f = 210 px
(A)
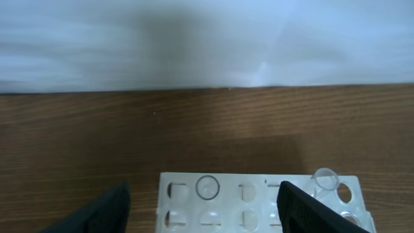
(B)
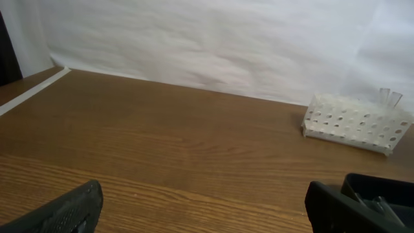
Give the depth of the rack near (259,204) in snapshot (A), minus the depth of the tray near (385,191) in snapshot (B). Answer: -13.8 cm
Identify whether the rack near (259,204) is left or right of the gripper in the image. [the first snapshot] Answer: Right
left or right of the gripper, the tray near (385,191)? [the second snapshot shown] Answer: Right
